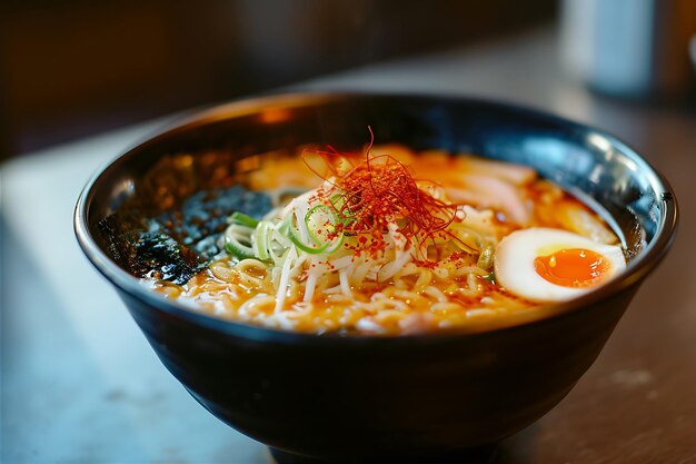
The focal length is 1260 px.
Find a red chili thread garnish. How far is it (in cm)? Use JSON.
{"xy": [380, 198], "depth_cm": 44.1}
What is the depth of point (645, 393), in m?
0.482
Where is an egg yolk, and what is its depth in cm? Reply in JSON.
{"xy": [573, 267], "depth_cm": 44.2}
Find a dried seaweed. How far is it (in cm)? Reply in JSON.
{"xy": [179, 217], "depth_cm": 48.4}
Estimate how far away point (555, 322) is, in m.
0.353
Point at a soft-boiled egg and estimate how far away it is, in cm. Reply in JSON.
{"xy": [554, 264], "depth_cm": 44.2}
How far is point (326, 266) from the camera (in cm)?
41.9
